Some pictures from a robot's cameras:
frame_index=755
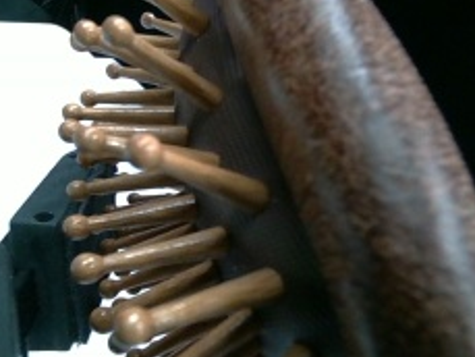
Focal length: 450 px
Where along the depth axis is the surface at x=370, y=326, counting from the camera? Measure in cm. The depth at the surface at x=370, y=326 is 5.4 cm.
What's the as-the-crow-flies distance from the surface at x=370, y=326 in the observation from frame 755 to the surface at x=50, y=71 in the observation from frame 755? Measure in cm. In the real scene, the surface at x=370, y=326 in the observation from frame 755 and the surface at x=50, y=71 in the observation from frame 755 are separated by 50.9 cm, point to point.
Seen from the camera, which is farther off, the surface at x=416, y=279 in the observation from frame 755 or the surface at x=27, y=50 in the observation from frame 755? Checking the surface at x=416, y=279 in the observation from frame 755 against the surface at x=27, y=50 in the observation from frame 755, the farther from the camera turns out to be the surface at x=27, y=50 in the observation from frame 755.
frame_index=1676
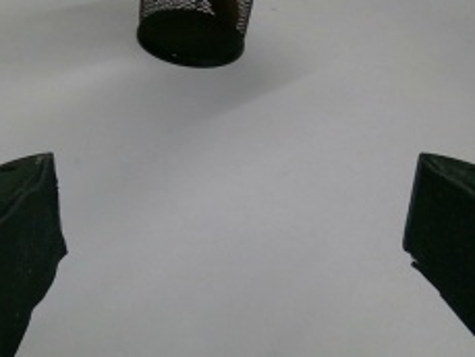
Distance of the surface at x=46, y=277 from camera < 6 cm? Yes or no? No.
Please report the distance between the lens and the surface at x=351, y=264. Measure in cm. In camera coordinates, the surface at x=351, y=264 has a depth of 21.6 cm.
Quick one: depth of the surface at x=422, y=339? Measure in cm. The z-distance from the camera to the surface at x=422, y=339 is 19.3 cm.
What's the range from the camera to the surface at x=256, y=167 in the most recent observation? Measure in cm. The camera sees the surface at x=256, y=167 in the most recent observation at a depth of 25.4 cm.
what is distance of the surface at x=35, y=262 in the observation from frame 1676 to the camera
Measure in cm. The surface at x=35, y=262 in the observation from frame 1676 has a depth from the camera of 8.2 cm.
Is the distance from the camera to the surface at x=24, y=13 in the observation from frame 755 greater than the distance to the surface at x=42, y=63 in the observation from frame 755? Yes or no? Yes.
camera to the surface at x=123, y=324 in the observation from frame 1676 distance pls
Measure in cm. From the lens, the surface at x=123, y=324 in the observation from frame 1676 is about 17.0 cm away.
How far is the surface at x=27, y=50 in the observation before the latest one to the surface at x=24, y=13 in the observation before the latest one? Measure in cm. The Euclidean distance from the surface at x=27, y=50 in the observation before the latest one to the surface at x=24, y=13 in the observation before the latest one measures 53.5 cm.
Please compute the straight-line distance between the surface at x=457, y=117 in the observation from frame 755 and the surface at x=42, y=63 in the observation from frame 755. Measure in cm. Measured point to point, the surface at x=457, y=117 in the observation from frame 755 and the surface at x=42, y=63 in the observation from frame 755 are 93.7 cm apart.
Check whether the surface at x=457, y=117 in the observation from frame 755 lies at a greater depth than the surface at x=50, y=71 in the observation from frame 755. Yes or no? Yes.
